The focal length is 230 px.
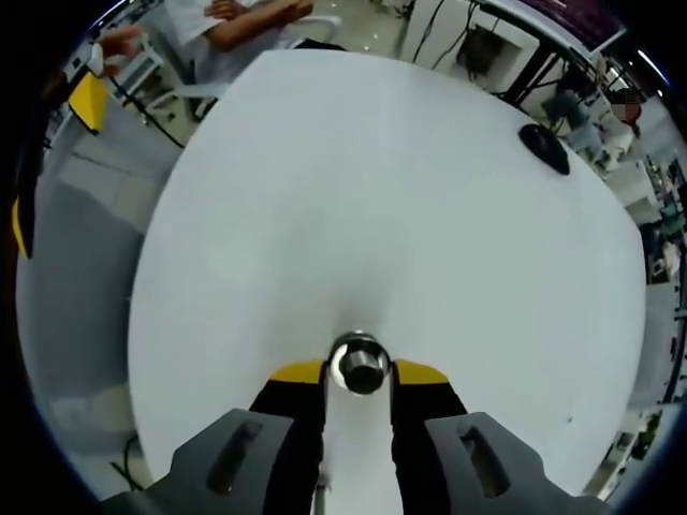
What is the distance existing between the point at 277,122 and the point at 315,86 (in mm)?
76

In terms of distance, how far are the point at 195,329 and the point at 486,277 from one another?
0.854 ft

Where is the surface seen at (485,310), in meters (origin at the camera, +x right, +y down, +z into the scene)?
(0.117, 0.045, 0.173)

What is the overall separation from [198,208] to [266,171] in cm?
7.6

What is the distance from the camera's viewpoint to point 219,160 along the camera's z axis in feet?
0.609

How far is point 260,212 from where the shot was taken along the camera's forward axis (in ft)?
0.581

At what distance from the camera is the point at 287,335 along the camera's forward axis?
160mm

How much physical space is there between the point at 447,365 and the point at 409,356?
0.036m

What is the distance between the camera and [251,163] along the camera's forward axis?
0.186 m

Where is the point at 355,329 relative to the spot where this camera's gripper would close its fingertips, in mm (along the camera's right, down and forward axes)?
(-2, -9, 39)

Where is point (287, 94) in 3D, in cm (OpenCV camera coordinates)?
(-7.8, -19.5, 20.8)

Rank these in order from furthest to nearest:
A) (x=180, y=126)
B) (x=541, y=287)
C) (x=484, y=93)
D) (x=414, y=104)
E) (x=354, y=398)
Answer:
(x=180, y=126) > (x=484, y=93) > (x=414, y=104) > (x=541, y=287) > (x=354, y=398)

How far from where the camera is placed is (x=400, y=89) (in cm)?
22.0

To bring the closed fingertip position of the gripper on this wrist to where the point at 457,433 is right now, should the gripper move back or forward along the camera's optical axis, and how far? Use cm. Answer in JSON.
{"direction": "back", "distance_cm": 7.9}

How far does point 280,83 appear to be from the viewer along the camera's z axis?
21.3 centimetres

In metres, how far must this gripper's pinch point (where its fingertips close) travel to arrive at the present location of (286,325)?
0.066

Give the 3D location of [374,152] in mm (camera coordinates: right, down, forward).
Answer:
(20, -100, 195)

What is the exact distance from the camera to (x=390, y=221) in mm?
183

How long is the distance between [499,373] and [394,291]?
137 mm

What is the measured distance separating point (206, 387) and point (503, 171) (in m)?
0.376

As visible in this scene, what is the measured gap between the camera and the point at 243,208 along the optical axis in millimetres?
177

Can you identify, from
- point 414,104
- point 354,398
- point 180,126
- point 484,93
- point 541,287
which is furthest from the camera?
point 180,126

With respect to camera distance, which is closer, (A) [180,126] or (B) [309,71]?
(B) [309,71]

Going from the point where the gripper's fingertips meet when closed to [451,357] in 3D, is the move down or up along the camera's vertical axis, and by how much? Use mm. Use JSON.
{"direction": "down", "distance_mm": 20}

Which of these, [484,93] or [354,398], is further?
[484,93]

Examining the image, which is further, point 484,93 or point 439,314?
point 484,93

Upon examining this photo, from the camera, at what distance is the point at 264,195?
0.180m
